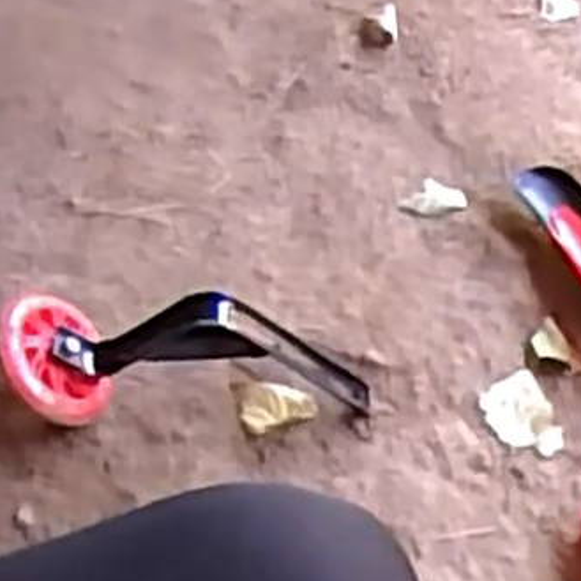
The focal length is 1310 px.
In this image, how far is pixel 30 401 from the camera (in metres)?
0.996

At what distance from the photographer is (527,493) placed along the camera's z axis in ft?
3.373

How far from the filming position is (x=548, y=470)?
103.8 cm

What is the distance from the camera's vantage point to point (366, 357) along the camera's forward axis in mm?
1086

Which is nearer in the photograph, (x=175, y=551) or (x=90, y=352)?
(x=175, y=551)

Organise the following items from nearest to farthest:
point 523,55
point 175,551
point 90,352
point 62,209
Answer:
point 175,551 < point 90,352 < point 62,209 < point 523,55

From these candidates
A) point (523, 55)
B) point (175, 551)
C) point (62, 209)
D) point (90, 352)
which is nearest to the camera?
point (175, 551)

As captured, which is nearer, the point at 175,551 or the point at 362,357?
the point at 175,551

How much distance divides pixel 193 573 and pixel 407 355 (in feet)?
2.167

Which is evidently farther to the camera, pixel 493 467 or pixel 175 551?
pixel 493 467

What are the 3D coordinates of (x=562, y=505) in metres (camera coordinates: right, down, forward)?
(0.202, 0.159, 1.019)

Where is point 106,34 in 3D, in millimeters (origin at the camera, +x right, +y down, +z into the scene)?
(-190, -265, 1336)

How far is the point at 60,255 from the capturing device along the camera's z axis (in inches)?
45.14

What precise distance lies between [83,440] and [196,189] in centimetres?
27.3

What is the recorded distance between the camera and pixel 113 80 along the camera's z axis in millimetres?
1300

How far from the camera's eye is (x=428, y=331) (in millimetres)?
1105

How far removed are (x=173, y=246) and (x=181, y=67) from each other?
0.247 m

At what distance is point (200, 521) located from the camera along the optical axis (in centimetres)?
45.8

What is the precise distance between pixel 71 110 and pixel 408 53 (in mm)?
348

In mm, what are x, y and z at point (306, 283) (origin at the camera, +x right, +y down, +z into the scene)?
(13, -6, 1134)

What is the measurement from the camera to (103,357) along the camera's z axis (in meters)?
1.018

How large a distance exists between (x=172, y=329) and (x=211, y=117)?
0.327m
